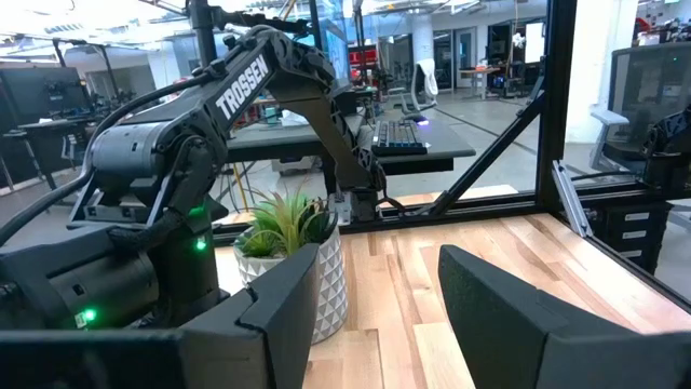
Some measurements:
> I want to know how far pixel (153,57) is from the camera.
435.1 cm, roughly.
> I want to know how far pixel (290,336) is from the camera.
7.2 cm, roughly.
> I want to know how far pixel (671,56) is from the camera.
182.1 cm, roughly.
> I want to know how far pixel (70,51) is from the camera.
411.5 cm, roughly.
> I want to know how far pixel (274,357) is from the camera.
6.2 cm, roughly.
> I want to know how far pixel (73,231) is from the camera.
20.5 cm, roughly.
